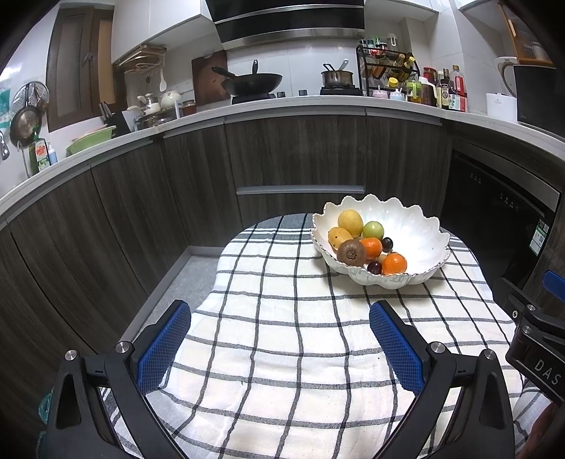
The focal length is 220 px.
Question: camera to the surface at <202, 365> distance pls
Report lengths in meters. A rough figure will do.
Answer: ~0.25 m

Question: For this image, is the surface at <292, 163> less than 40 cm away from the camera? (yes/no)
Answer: No

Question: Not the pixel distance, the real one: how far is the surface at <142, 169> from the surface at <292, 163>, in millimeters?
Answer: ~692 mm

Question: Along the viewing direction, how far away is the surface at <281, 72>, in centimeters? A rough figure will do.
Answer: ~108 cm

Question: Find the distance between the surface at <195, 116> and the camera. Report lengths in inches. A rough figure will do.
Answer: ~31 in

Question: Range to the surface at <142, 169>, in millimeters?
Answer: ~819 mm

